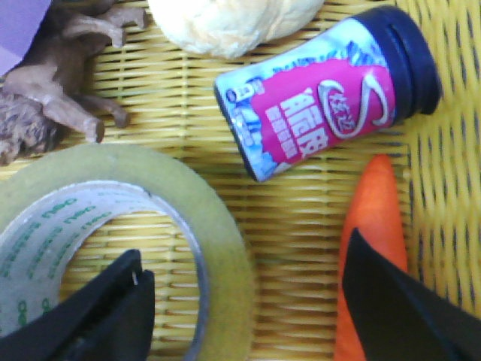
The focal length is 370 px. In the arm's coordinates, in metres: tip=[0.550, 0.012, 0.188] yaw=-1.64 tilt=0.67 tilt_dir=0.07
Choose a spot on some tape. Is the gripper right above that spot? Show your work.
Tape: at (222, 226)
Spot straight below the gripper: (249, 274)
Error right in the picture ≈ -0.009 m
Error up in the picture ≈ 0.015 m
Picture right, in the arm's axes = (cos(yaw), sin(yaw)) = (cos(-1.64), sin(-1.64)) = (-0.069, -0.998)
Picture up, in the arm's axes = (-sin(yaw), cos(yaw)) = (0.998, -0.069)
Move = error right × picture right + error up × picture up = -0.009 × (-0.069, -0.998) + 0.015 × (0.998, -0.069) = (0.016, 0.008) m
New position = tip + move = (0.550, 0.012) + (0.016, 0.008) = (0.566, 0.020) m
Length of the move = √(0.016² + 0.008²) = 0.018 m
Lined up (within 0.02 m)? 0.018 < 0.02, so yes
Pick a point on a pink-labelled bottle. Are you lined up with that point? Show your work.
Pink-labelled bottle: at (324, 97)
Spot straight below the gripper: (249, 274)
Error right in the picture ≈ 0.030 m
Error up in the picture ≈ 0.065 m
Picture right, in the arm's axes = (cos(yaw), sin(yaw)) = (cos(-1.64), sin(-1.64)) = (-0.069, -0.998)
Picture up, in the arm's axes = (-sin(yaw), cos(yaw)) = (0.998, -0.069)
Move = error right × picture right + error up × picture up = 0.030 × (-0.069, -0.998) + 0.065 × (0.998, -0.069) = (0.063, -0.034) m
New position = tip + move = (0.550, 0.012) + (0.063, -0.034) = (0.613, -0.022) m
Length of the move = √(0.063² + (-0.034)²) = 0.072 m
Lined up (within 0.02 m)? 0.072 ≥ 0.02, so no
